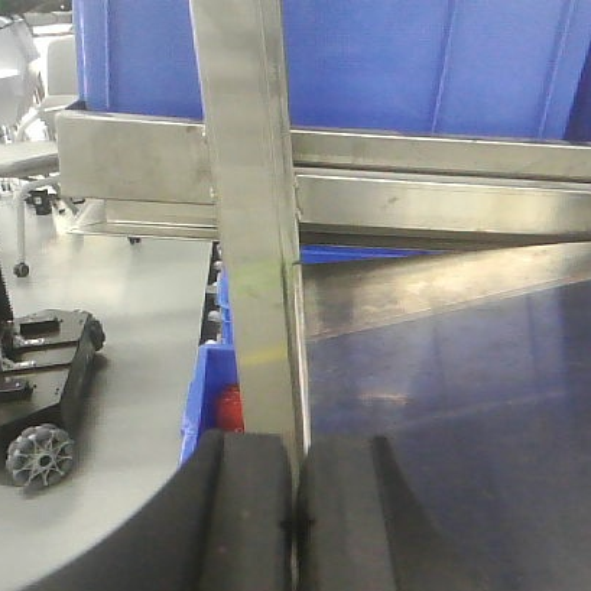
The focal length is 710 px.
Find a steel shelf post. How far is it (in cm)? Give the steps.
Location: (257, 218)
Opposite edges: (220, 238), (297, 231)
Size in the image = √((297 - 220)² + (238 - 231)²) = 77 px
Real size ≈ 6.4 cm
Distance = focal length × real size / size in the image = 710 × 6.4 / 77 = 59.0 cm
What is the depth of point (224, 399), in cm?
130.7
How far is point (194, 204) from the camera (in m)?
0.616
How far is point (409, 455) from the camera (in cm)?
34.6
